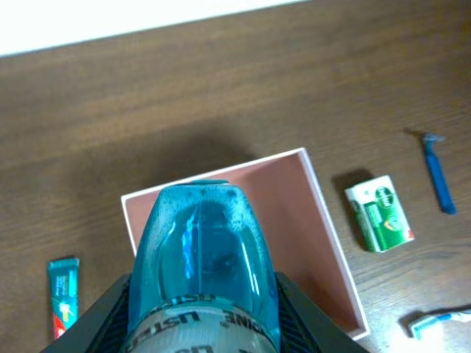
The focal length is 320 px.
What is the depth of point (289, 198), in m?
0.388
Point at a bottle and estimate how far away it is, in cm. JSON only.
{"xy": [202, 282], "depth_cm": 7.3}
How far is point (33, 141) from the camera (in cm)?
38.6
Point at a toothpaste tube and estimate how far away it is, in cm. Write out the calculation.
Position in the image: (63, 268)
Opposite edges: (51, 299), (77, 299)
Span in pixels = 77 - 51 = 26 px
True span ≈ 2.8 cm
Distance = focal length * true span / span in pixels = 320 * 2.8 / 26 = 34.5 cm
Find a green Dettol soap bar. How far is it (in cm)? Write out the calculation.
Position in the image: (373, 196)
Opposite edges: (366, 181), (393, 247)
Span in pixels = sqrt((393 - 366)^2 + (247 - 181)^2) = 71 px
True span ≈ 8.7 cm
Distance = focal length * true span / span in pixels = 320 * 8.7 / 71 = 39.2 cm
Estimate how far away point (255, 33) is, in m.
0.466
